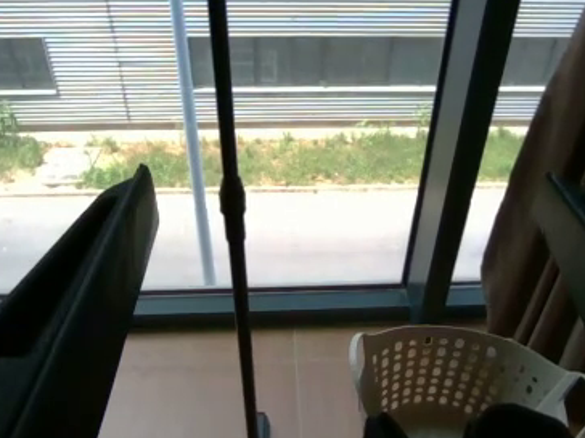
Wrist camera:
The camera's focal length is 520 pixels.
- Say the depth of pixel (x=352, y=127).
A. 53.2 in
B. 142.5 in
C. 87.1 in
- A
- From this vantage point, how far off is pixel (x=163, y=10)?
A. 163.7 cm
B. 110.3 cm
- B
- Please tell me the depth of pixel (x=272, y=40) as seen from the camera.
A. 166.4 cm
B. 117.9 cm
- B
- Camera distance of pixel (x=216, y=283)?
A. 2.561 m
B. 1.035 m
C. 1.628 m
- C
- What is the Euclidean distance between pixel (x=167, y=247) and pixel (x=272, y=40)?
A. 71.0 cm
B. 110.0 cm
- A
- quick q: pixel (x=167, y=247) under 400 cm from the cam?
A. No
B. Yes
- B
